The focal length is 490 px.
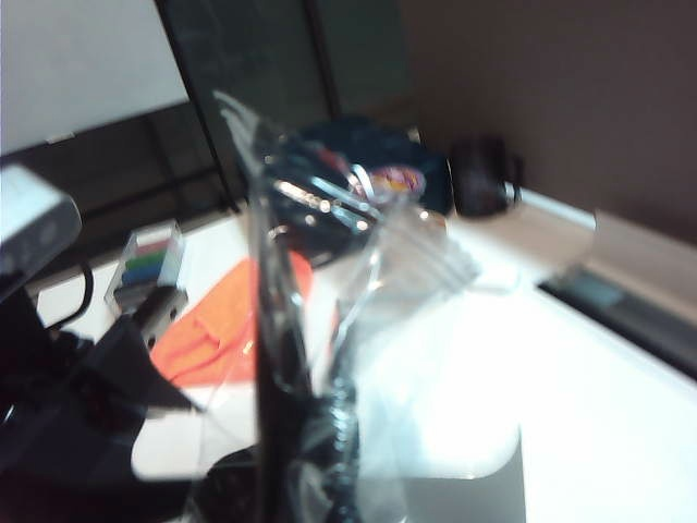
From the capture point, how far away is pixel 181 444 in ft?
0.496

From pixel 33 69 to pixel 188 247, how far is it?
1.721m

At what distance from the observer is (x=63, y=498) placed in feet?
0.576

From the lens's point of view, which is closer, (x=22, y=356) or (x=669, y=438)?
(x=22, y=356)

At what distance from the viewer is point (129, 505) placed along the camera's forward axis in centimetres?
18.1

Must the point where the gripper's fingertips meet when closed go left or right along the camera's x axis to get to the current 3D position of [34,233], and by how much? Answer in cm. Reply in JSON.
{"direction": "left", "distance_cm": 8.9}

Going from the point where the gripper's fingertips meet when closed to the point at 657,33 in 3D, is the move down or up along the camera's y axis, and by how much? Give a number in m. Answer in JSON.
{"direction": "up", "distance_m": 0.248}

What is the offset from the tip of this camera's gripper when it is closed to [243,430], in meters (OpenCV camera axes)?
(-0.024, 0.014, 0.053)

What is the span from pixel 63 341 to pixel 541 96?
592 millimetres

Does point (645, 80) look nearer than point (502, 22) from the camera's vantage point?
Yes

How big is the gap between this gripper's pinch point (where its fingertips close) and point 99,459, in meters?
0.108

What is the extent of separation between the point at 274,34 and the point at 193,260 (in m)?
2.212

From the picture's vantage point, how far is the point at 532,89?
627 mm

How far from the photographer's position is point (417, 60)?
815 mm

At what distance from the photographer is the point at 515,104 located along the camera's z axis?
0.661 metres

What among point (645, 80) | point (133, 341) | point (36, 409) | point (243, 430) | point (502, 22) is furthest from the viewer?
point (502, 22)

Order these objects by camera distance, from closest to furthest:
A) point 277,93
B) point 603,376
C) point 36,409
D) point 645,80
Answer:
1. point 36,409
2. point 603,376
3. point 645,80
4. point 277,93

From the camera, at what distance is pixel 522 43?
60.8cm

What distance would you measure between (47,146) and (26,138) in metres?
0.148

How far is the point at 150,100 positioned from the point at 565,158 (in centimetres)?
212.2

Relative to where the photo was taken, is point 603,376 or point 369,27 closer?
point 603,376

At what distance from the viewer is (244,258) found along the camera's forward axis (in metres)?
0.734

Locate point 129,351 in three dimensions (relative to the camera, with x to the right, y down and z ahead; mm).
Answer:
(-89, 36, 196)

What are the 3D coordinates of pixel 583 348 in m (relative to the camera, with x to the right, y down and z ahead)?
(0.221, 0.085, 0.481)

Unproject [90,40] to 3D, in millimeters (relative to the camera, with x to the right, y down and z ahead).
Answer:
(-1090, -905, 2054)

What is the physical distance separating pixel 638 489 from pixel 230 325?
1.468ft

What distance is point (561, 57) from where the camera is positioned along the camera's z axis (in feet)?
1.864
